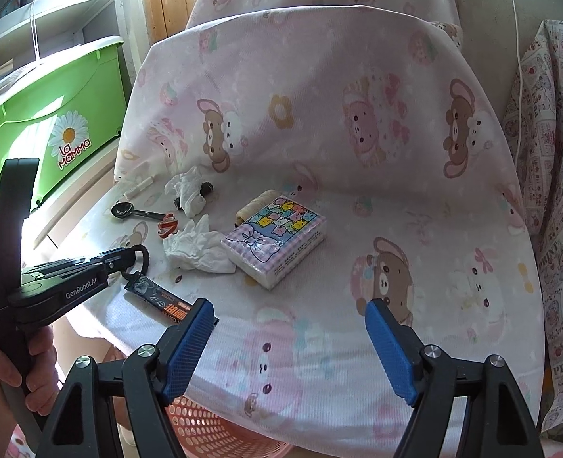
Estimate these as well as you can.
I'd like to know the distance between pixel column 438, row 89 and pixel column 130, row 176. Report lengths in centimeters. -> Approximately 43.3 centimeters.
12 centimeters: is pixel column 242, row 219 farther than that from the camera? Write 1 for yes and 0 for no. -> 1
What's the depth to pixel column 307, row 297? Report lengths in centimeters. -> Looks like 17.6 centimeters.
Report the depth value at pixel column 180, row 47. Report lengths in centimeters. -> 19.8 centimeters.
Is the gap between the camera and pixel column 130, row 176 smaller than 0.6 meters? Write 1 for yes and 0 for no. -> 1
